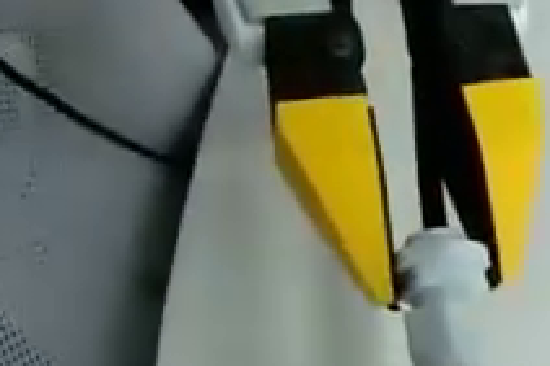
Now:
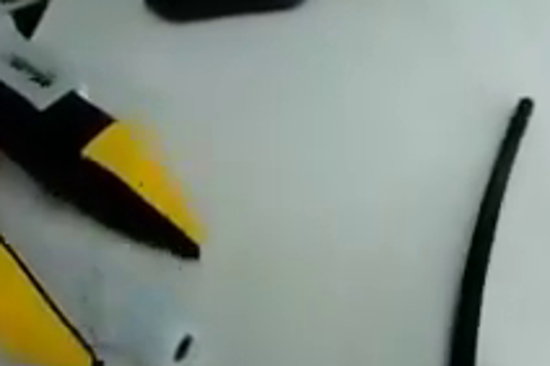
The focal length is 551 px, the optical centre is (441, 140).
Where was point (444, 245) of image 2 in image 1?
hidden
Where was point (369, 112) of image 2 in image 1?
hidden
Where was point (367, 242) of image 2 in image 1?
hidden
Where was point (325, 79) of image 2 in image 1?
out of view
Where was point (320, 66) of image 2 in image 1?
out of view
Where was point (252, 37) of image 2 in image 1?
out of view
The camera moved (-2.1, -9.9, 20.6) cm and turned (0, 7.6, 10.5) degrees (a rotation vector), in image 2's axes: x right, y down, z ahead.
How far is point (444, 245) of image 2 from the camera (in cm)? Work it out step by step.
In image 1: hidden, so can't triangulate
Estimated depth ≈ 16.5 cm
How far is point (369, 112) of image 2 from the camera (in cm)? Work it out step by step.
In image 1: hidden, so can't triangulate
Estimated depth ≈ 20.8 cm
